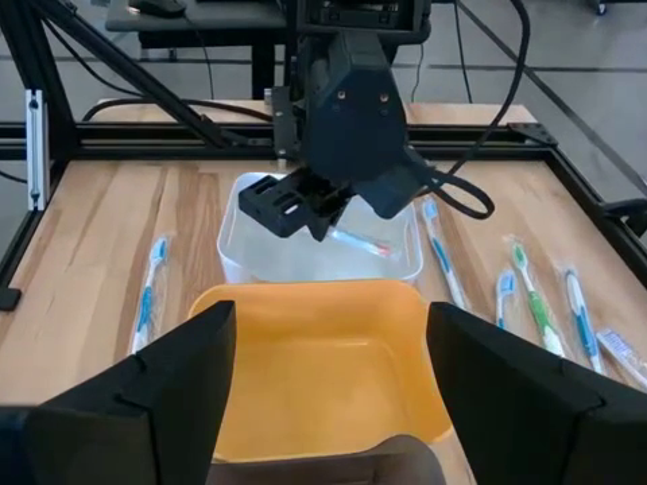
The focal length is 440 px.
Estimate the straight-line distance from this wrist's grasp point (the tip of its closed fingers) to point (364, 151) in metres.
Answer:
0.175

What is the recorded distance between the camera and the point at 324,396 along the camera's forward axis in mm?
395

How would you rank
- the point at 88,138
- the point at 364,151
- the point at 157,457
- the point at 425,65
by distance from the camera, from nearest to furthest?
the point at 157,457
the point at 364,151
the point at 88,138
the point at 425,65

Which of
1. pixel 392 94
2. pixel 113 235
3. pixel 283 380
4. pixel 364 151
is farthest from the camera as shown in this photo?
pixel 113 235

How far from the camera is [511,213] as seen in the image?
0.613 m

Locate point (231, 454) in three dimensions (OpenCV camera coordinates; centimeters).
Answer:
(-7.5, 17.3, 34.9)

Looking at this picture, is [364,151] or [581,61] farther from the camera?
[581,61]

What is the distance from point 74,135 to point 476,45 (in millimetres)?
3395

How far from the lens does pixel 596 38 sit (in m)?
3.566

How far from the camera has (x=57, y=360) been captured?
0.388 m

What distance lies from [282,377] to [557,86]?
3.152 meters

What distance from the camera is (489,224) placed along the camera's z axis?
0.593 meters

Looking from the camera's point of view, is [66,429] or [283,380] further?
[283,380]

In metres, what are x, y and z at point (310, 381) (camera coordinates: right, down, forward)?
(-0.013, 0.129, 0.404)

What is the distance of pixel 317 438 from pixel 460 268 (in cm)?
26.6

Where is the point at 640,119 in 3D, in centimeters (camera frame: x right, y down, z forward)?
(184.4, -71.9, 268.9)

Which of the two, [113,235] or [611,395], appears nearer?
[611,395]

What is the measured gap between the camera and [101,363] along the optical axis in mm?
391

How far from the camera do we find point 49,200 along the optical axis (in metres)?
0.536

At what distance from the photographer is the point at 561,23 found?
3762mm

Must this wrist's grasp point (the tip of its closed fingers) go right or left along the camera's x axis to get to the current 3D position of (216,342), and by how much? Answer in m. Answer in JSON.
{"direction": "left", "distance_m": 0.023}

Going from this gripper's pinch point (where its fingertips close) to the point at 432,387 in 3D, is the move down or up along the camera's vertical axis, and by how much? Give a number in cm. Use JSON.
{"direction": "down", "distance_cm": 9.5}

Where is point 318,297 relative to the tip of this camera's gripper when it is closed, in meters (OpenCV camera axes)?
(-0.007, 0.030, 0.290)

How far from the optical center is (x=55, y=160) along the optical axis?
0.581m

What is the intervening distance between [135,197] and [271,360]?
0.298m

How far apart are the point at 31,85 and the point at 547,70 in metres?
3.308

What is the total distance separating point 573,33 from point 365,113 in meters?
4.219
